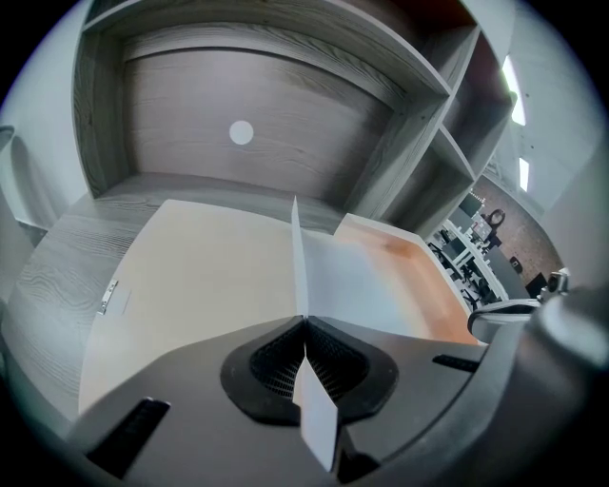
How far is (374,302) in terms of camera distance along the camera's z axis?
20.2 cm

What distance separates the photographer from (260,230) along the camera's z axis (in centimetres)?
20.6

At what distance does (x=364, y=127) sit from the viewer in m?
0.254

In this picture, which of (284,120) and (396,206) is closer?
(284,120)

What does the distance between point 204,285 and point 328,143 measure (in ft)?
1.143

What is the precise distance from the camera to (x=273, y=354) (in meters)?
0.066

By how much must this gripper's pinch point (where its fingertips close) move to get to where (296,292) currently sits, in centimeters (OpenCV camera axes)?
(-1.6, 0.4, 6.0)

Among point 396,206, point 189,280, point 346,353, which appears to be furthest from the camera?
point 396,206

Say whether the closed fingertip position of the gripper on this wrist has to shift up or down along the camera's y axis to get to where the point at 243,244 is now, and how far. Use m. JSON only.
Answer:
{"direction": "up", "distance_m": 0.054}

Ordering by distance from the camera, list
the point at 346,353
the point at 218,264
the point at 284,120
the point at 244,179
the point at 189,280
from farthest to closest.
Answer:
the point at 244,179
the point at 284,120
the point at 218,264
the point at 189,280
the point at 346,353

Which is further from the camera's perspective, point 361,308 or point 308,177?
point 308,177

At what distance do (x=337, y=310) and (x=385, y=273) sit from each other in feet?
0.473

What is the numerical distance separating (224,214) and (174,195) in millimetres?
134

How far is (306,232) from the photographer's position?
259 mm

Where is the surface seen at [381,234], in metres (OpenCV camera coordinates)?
(0.155, -0.022, 0.265)

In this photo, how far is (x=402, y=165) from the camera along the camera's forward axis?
0.724 ft

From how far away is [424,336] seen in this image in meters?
0.178

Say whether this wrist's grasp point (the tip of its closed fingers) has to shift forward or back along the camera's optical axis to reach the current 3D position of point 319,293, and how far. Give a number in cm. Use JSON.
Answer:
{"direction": "forward", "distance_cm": 7.5}

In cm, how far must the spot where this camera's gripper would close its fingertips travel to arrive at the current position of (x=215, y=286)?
10.4

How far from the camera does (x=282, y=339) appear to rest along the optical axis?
7.5 cm

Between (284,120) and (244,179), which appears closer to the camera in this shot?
(284,120)

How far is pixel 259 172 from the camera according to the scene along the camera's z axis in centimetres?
30.6

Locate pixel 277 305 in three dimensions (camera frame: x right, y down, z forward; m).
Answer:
(-0.029, 0.067, 0.150)

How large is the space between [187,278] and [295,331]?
12.5 centimetres

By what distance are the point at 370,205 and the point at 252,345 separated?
328 mm

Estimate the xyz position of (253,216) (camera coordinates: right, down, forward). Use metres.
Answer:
(-0.077, -0.045, 0.214)

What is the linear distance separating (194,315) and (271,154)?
0.321 metres
